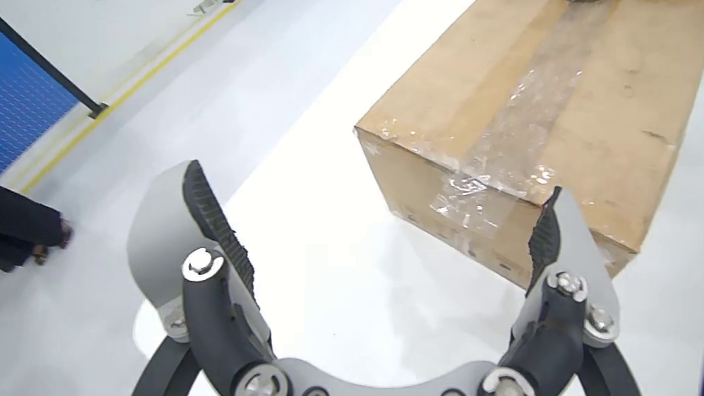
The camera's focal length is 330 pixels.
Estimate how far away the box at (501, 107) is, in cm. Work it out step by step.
Physical span ≈ 23.1 cm
Edges: (403, 76), (673, 162)
Span in the image = sqrt((673 - 403)^2 + (162 - 76)^2) = 283 px
Distance = focal length * physical span / span in the image = 330 * 23.1 / 283 = 26.9 cm
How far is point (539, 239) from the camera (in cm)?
11.0
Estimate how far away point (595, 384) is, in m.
0.08
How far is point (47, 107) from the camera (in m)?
2.03
